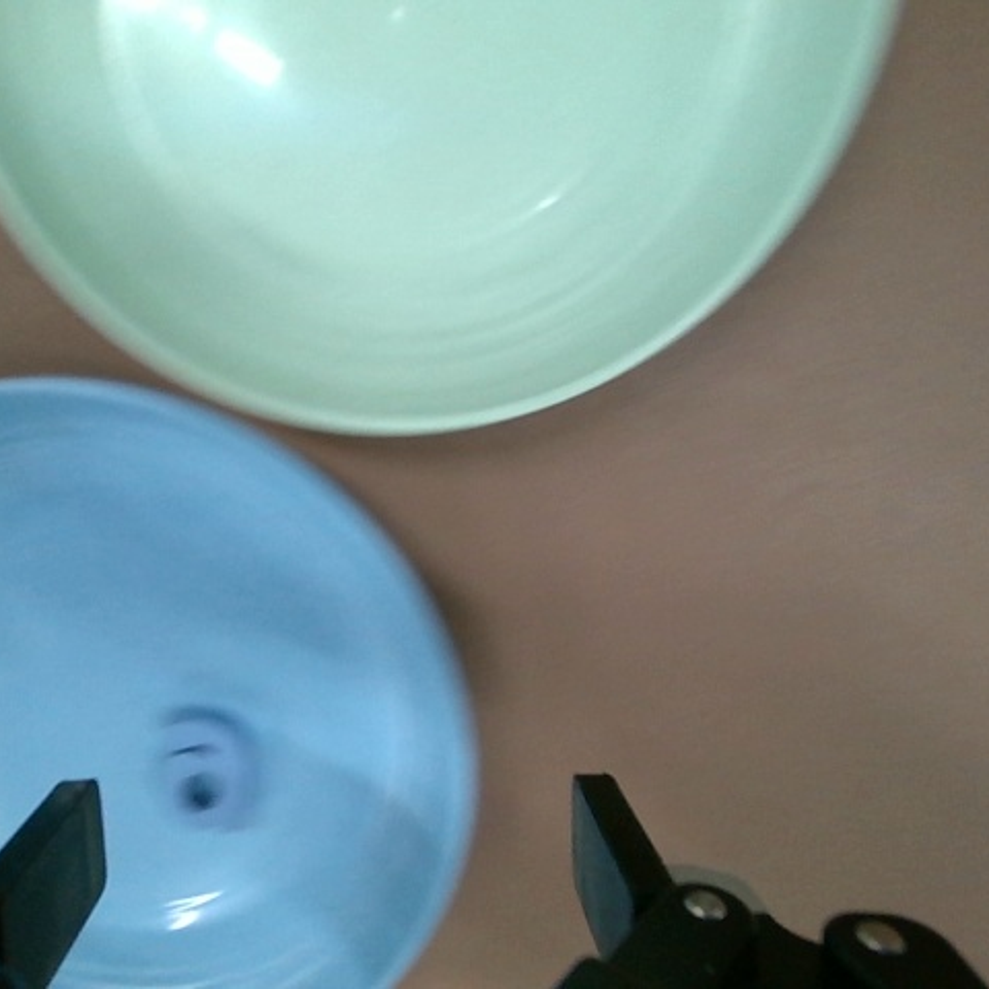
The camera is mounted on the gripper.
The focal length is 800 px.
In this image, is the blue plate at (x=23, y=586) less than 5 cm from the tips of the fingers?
No.
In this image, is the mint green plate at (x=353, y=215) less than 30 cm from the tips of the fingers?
Yes.
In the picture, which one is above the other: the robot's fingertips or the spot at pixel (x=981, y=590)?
The spot at pixel (x=981, y=590).
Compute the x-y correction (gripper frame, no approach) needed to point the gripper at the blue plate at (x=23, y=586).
9.2 cm to the left; 2.8 cm up.
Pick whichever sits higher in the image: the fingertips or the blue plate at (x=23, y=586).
The blue plate at (x=23, y=586).
